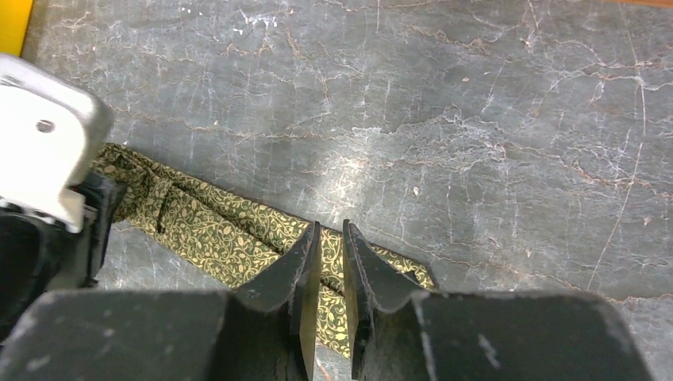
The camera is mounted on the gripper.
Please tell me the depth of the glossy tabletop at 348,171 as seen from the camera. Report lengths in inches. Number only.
9.3
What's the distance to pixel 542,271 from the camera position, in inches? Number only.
7.6
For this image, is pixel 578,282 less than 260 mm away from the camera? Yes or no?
Yes
